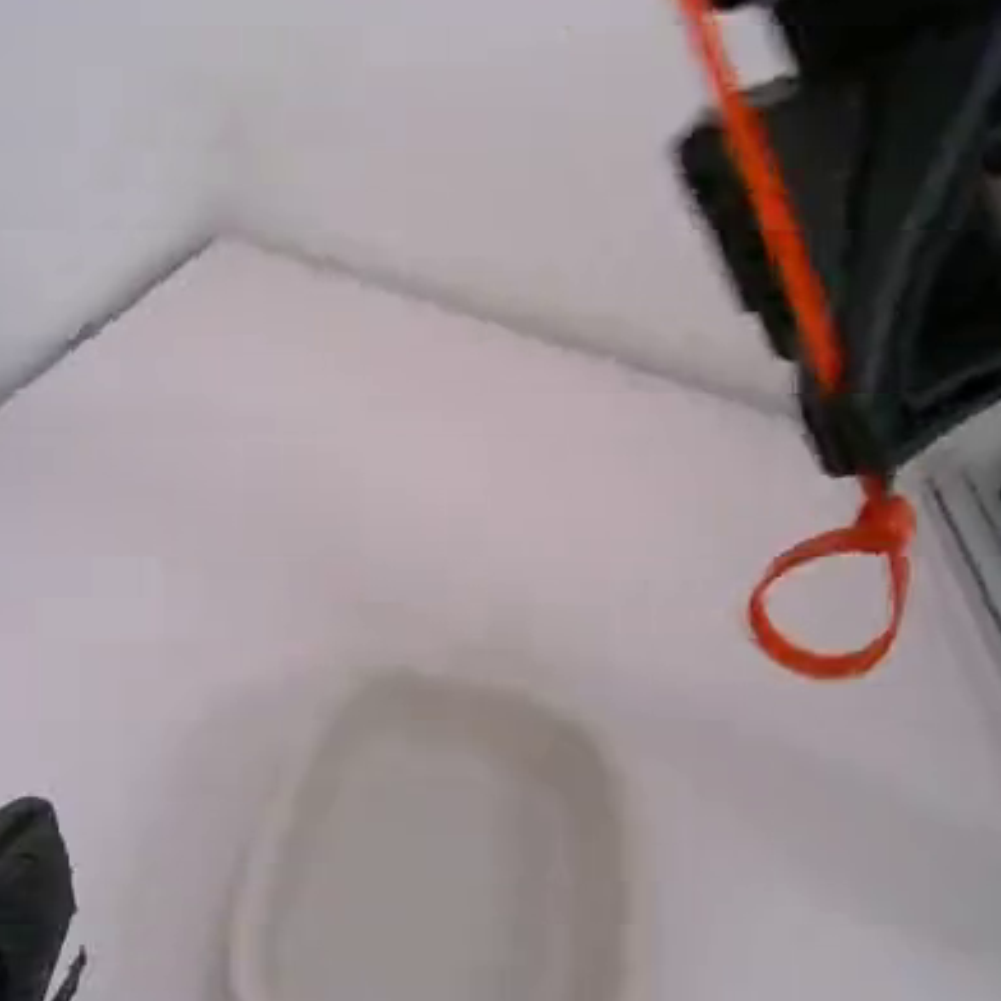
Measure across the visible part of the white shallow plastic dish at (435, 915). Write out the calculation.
Actual span ~ 15.1 cm
Edges: (246, 880), (637, 880)
Apparent span = 637 - 246 = 391 px
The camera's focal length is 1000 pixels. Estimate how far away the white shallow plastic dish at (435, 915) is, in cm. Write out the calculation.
Depth = focal length * actual span / apparent span = 1000 * 15.1 / 391 = 38.6 cm
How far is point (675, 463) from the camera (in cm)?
80.8
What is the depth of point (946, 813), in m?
0.544
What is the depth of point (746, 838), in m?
0.485
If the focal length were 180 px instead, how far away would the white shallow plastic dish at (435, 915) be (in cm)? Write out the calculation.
Depth = focal length * actual span / apparent span = 180 * 15.1 / 391 = 7.0 cm
